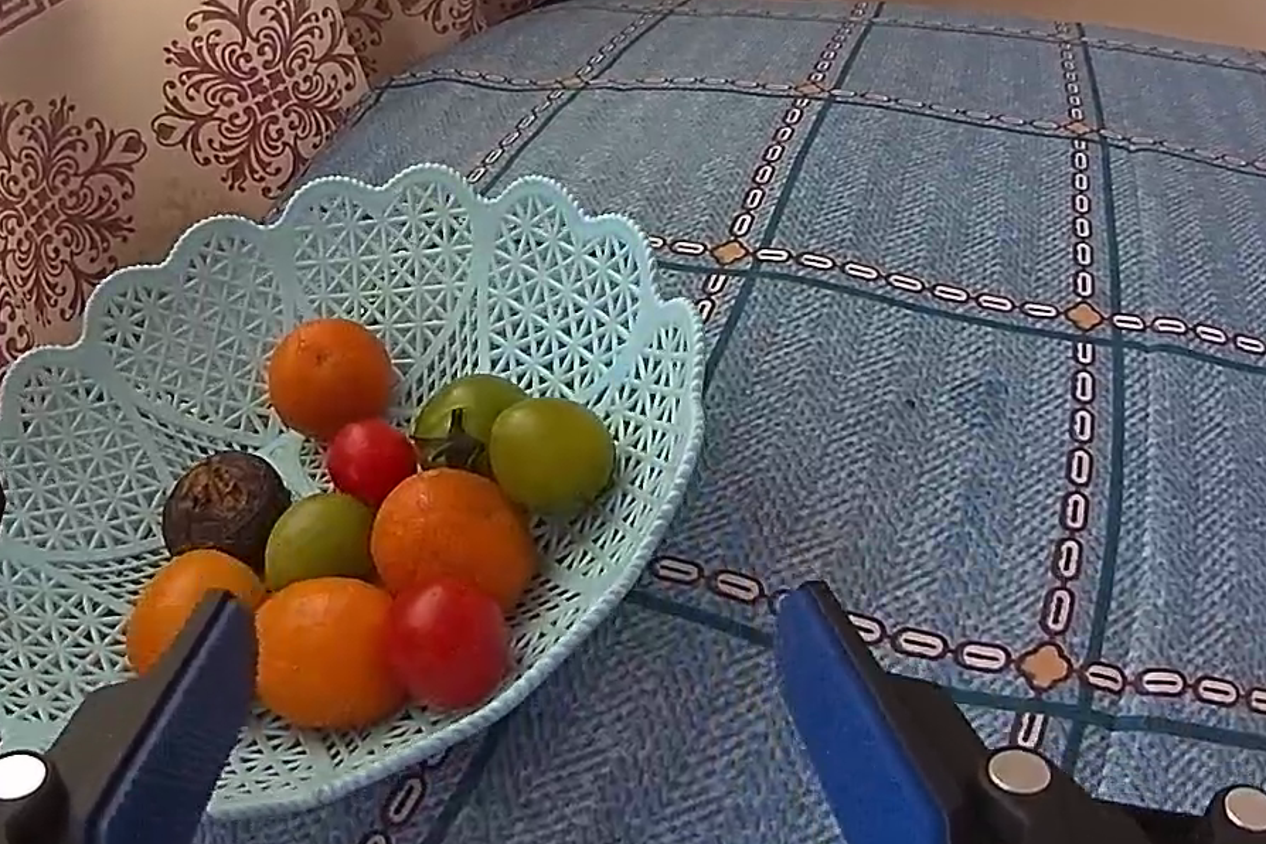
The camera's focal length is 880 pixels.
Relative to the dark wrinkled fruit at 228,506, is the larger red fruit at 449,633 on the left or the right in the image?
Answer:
right
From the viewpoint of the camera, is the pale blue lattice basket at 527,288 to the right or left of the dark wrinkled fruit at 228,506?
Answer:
right
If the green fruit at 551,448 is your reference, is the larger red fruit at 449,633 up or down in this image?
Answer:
down
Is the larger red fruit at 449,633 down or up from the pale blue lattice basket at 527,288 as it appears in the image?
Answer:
down
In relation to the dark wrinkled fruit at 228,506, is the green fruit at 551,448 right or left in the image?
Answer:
right
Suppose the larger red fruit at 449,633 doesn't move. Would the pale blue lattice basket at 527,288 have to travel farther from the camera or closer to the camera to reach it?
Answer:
closer
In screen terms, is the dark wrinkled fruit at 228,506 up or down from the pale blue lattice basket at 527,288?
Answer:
down
